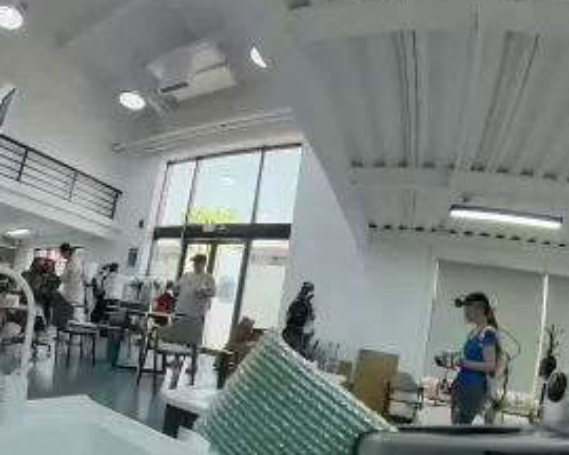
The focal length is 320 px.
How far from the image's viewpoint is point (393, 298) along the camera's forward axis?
458.9 cm

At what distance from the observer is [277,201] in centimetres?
574.4

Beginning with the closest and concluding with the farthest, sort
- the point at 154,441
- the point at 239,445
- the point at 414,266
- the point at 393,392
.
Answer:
the point at 239,445 → the point at 154,441 → the point at 393,392 → the point at 414,266

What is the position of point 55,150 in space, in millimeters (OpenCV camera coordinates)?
(-4216, -1729, 5296)

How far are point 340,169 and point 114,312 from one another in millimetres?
3042

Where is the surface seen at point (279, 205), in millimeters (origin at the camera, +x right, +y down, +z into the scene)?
(-87, -387, 5701)

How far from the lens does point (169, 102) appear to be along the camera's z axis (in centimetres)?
610.6

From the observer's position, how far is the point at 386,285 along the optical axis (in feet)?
15.308

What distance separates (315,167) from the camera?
543.9cm

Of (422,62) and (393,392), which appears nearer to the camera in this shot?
(422,62)

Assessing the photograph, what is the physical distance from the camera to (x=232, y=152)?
248.39 inches

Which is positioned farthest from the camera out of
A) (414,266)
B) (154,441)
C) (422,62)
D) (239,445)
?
(414,266)

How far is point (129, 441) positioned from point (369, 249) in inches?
182.25

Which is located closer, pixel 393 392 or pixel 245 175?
pixel 393 392

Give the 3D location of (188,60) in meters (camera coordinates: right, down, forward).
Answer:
(-1.456, -2.842, 5.134)

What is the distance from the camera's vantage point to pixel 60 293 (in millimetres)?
2776

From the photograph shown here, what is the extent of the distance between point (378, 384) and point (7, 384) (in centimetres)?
454.9

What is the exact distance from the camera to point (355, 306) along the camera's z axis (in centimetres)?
466.2

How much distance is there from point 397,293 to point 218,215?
344.6cm

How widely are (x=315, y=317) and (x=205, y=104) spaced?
4.257 meters

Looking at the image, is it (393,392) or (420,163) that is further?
(393,392)

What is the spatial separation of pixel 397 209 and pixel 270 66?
9.202 ft

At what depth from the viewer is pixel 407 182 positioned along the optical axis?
3310 mm
